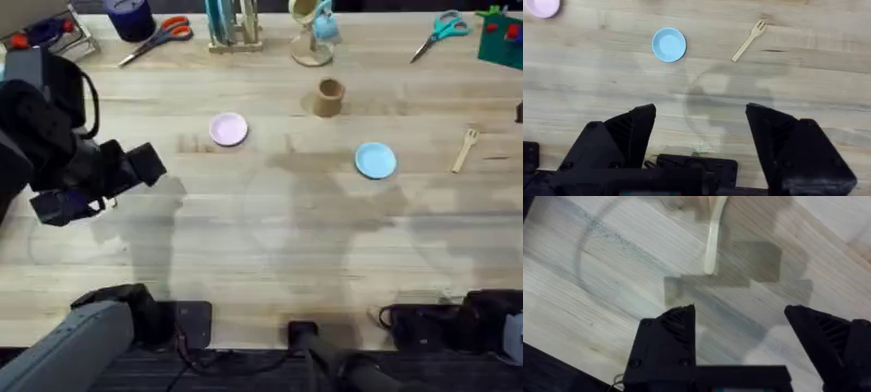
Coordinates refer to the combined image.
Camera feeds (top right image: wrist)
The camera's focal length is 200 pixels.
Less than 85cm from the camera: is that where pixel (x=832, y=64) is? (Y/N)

Y

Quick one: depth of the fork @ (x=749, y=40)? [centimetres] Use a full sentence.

The fork @ (x=749, y=40) appears at a camera distance of 46.6cm.

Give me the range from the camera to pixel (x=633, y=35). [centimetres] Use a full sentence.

The range from the camera to pixel (x=633, y=35) is 46.8cm.

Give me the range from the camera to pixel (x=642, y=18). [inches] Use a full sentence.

The distance between the lens and pixel (x=642, y=18) is 18.3in.

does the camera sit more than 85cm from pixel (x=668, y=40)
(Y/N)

N

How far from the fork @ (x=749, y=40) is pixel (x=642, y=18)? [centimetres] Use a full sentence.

As the crow flies, pixel (x=642, y=18) to the fork @ (x=749, y=40) is 25.6cm.

